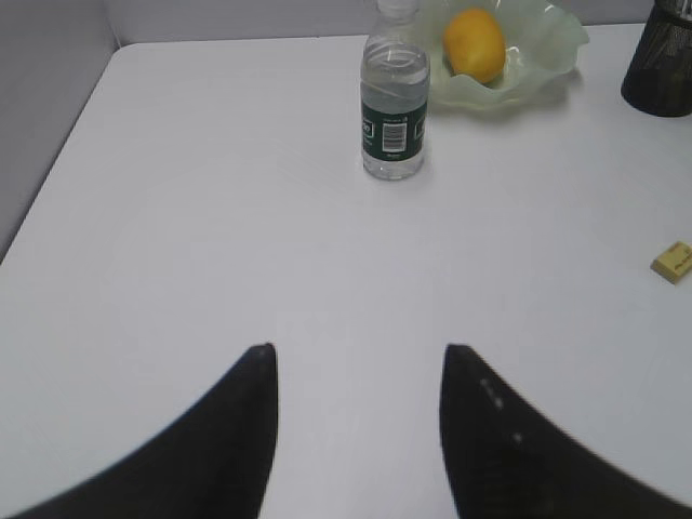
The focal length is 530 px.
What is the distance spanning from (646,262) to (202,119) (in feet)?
1.476

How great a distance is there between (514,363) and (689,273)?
17.0 cm

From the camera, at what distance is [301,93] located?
0.608 metres

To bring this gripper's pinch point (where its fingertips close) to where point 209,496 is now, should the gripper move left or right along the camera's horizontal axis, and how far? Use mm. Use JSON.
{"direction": "left", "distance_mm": 20}

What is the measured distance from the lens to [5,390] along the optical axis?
37.5 cm

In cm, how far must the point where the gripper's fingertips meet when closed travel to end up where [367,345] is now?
27.0

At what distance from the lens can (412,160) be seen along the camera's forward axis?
0.490 m

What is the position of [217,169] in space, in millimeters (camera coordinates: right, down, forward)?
(-127, -69, 526)

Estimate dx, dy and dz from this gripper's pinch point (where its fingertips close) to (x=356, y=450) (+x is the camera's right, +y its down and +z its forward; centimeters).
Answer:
(0.4, 10.2, 21.7)

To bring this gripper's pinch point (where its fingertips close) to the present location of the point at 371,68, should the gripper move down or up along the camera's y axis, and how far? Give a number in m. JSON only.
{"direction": "up", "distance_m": 0.171}

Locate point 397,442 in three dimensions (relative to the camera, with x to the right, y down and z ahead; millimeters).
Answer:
(33, 130, 340)

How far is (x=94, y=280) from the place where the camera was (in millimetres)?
437

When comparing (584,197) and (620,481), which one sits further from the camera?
(584,197)

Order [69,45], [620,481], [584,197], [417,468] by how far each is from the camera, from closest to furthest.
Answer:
[620,481] → [417,468] → [584,197] → [69,45]

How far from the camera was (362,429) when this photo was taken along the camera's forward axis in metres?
0.346

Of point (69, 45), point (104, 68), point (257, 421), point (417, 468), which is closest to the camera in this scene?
point (257, 421)

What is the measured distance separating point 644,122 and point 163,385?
20.35 inches

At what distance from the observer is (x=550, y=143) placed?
0.532m

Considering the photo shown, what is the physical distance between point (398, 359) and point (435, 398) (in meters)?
0.037

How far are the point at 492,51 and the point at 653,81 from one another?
0.163 metres

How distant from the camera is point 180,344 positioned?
0.394 metres

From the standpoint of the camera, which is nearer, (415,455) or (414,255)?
(415,455)

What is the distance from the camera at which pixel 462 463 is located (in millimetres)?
101

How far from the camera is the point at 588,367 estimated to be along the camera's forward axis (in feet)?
1.213

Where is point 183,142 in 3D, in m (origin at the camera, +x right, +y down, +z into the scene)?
(-0.170, -0.101, 0.557)

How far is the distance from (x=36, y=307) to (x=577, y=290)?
422mm
